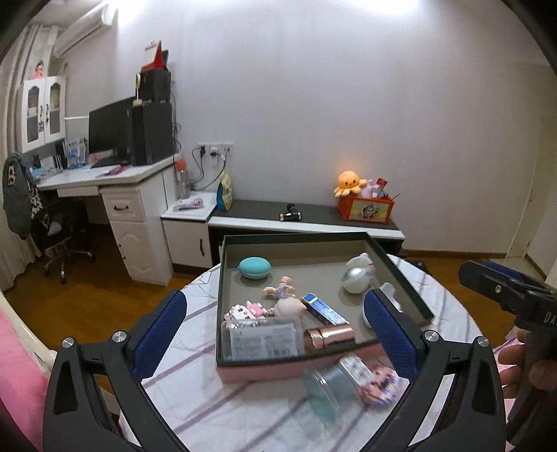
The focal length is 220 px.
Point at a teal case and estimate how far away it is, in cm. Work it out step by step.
Location: (255, 267)
Edges: (238, 268), (271, 268)
Apparent span = 271 - 238 = 33 px
Real span ≈ 5.3 cm
Distance = focal length × real span / apparent span = 220 × 5.3 / 33 = 35.3 cm
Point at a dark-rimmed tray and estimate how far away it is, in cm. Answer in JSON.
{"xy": [296, 238], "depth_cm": 38.4}
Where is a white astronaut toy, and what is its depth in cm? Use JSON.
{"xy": [357, 275], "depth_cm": 30.4}
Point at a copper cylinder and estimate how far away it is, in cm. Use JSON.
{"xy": [329, 338], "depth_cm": 20.8}
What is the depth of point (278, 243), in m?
0.381
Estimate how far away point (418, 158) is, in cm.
122.8
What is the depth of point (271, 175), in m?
1.372
